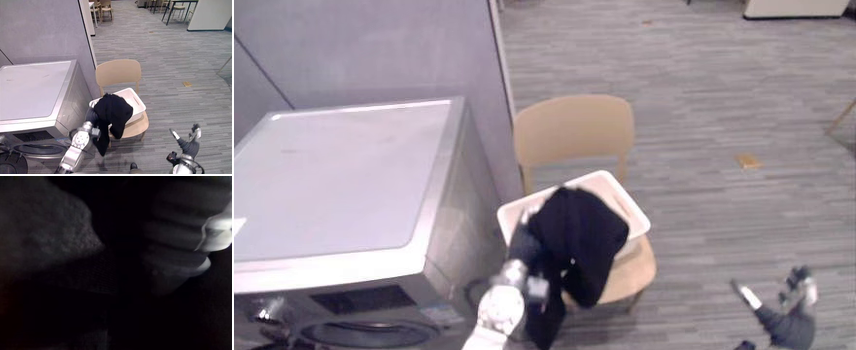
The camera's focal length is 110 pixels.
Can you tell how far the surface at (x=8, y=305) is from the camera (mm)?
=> 76 mm
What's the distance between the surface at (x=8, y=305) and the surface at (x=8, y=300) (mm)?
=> 3 mm
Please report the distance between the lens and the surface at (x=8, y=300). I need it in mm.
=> 76 mm
